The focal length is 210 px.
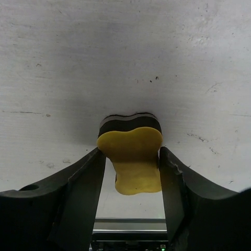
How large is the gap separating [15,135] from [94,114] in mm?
62

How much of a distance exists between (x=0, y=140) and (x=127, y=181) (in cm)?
9.6

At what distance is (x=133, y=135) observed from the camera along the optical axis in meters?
0.122

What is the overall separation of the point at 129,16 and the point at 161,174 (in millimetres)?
98

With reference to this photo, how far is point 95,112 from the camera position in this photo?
0.438 feet

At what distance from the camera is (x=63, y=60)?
11.0 cm

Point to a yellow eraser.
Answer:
[133,156]

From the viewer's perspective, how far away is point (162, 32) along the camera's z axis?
98 mm

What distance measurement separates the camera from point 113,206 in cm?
22.1

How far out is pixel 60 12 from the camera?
0.311ft

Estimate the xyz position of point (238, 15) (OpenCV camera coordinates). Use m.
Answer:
(0.052, -0.051, 0.091)

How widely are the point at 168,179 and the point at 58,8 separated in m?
0.098

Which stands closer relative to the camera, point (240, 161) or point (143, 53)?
point (143, 53)

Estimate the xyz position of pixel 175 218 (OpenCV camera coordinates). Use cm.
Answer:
(2.2, 4.1, 8.8)

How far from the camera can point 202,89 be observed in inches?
4.68

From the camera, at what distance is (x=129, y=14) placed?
94mm

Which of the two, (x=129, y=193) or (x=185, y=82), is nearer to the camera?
(x=185, y=82)

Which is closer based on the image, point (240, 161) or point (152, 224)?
point (240, 161)
